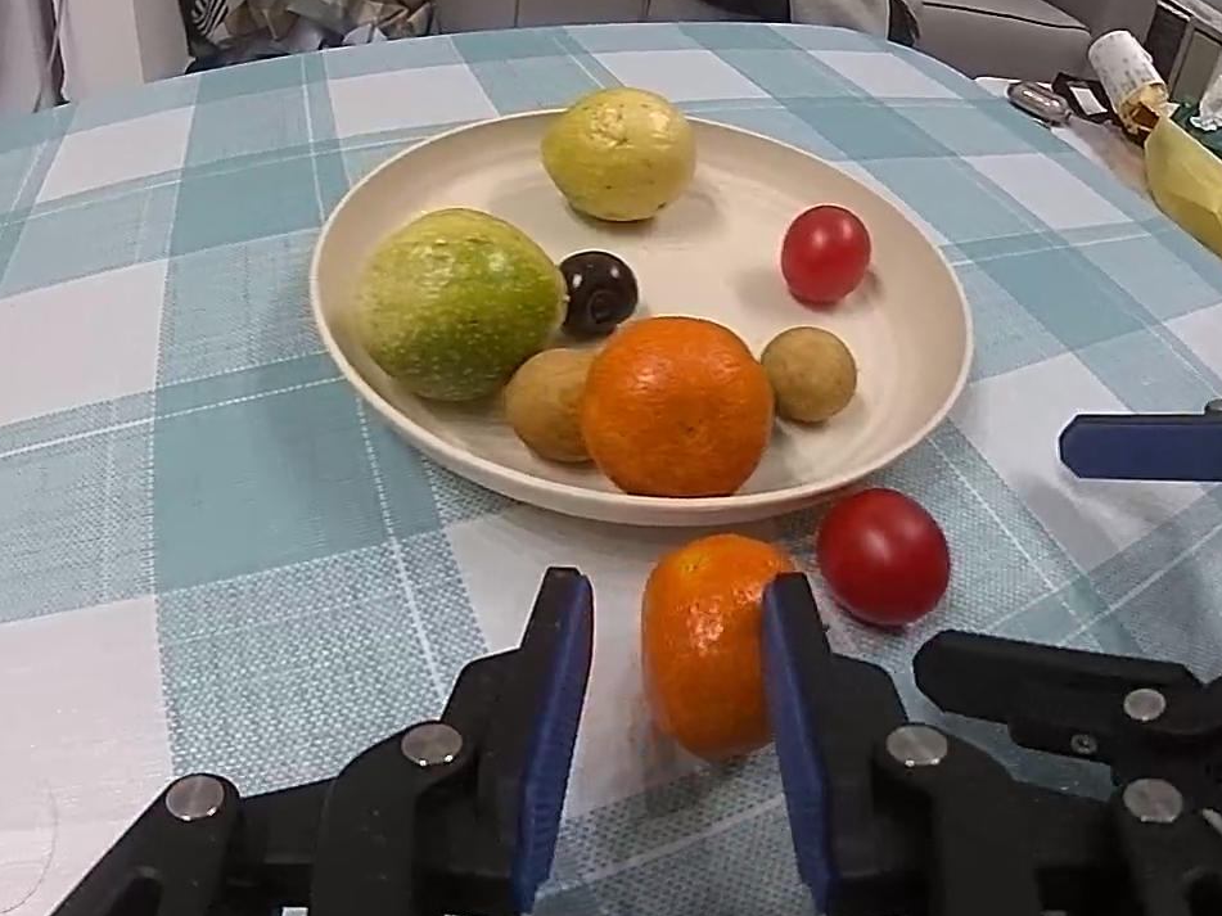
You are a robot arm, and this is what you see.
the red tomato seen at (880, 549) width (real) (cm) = 2.7
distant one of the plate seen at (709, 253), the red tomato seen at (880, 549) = plate
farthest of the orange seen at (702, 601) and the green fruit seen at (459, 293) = green fruit
